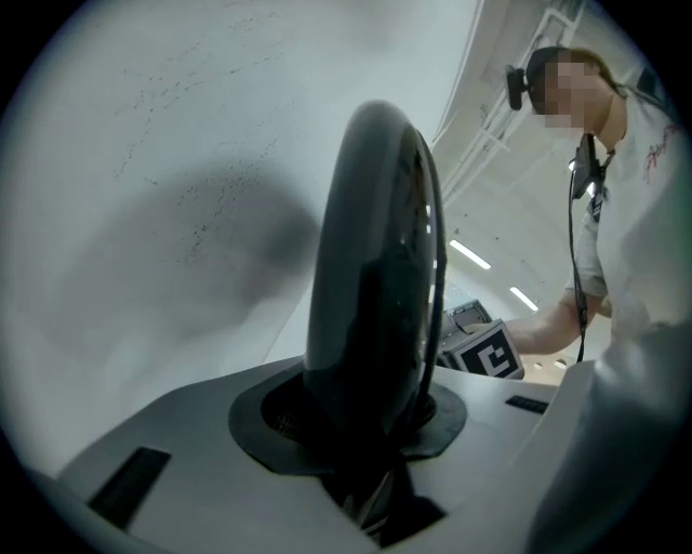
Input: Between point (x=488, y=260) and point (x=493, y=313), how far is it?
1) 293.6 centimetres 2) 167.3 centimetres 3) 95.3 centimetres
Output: 2
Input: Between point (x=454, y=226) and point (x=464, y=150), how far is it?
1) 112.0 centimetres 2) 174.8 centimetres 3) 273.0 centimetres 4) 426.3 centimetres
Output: 3
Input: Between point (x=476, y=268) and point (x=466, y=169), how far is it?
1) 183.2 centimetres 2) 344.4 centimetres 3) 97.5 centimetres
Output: 2
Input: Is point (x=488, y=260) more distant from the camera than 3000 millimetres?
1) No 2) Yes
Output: 2
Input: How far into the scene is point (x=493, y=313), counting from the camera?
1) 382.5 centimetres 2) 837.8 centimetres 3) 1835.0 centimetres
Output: 1
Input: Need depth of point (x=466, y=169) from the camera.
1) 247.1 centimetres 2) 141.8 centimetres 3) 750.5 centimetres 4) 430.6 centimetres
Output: 2
